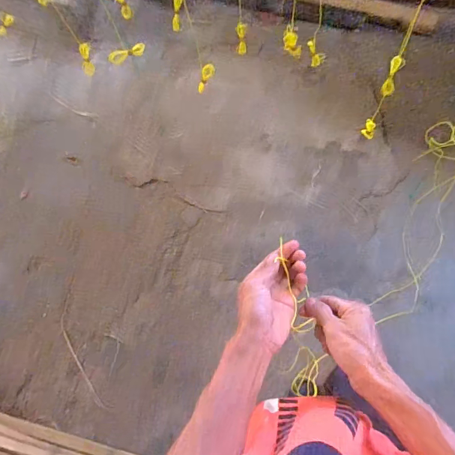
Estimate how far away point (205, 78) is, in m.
0.804
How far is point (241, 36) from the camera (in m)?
0.917
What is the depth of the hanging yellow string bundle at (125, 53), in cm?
83.3
